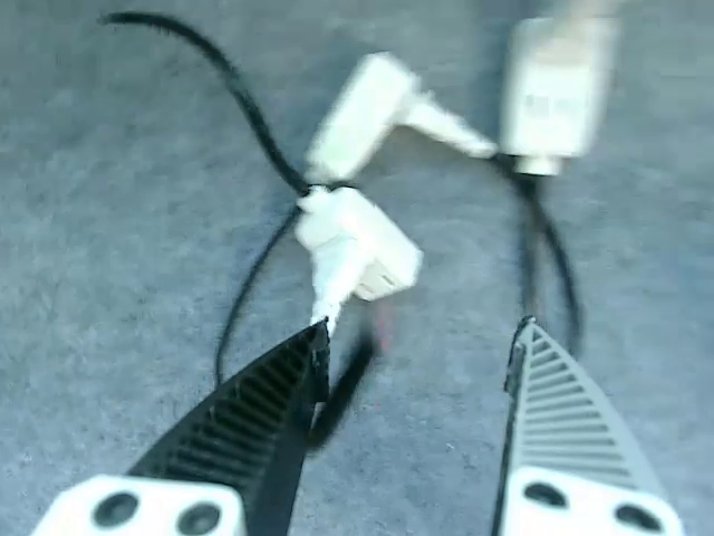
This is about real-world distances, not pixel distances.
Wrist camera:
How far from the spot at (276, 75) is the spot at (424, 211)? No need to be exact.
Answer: They're about 4 in apart.
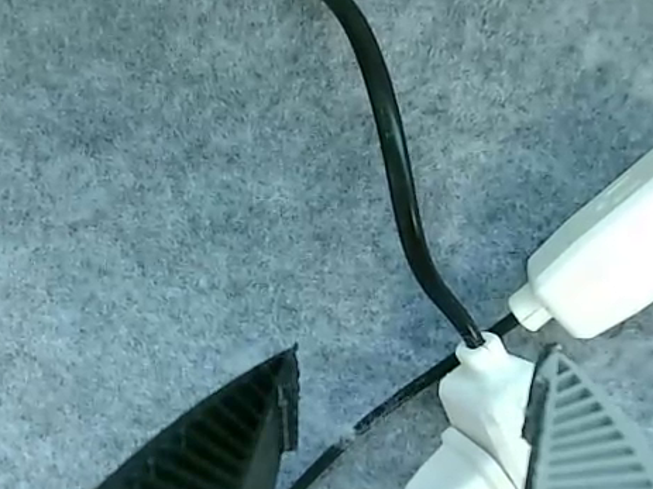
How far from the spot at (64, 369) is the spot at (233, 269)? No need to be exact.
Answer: They're about 3 in apart.
